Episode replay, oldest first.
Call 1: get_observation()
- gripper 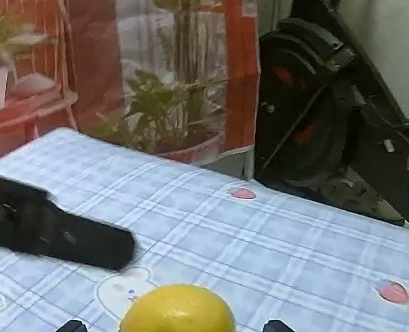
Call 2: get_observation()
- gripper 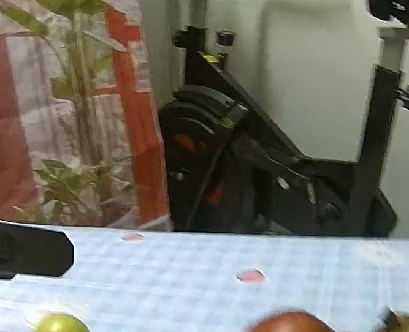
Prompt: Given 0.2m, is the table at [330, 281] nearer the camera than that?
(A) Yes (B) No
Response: B

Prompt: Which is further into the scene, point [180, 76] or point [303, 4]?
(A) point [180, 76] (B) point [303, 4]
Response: A

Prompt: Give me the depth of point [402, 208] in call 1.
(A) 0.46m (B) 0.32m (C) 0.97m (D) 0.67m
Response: C

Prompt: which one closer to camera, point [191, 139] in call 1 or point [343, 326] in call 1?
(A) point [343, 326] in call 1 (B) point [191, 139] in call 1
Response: A

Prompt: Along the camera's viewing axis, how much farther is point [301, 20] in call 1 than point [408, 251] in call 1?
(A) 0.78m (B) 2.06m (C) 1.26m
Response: A

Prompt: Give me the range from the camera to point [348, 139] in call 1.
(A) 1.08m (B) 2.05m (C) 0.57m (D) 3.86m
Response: A

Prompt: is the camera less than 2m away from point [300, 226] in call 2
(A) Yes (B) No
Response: A

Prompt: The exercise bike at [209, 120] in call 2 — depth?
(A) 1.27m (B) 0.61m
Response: A

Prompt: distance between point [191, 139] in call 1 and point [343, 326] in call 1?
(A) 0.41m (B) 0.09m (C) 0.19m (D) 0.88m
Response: D

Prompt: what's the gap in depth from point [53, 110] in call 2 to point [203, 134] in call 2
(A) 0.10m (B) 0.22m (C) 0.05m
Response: B

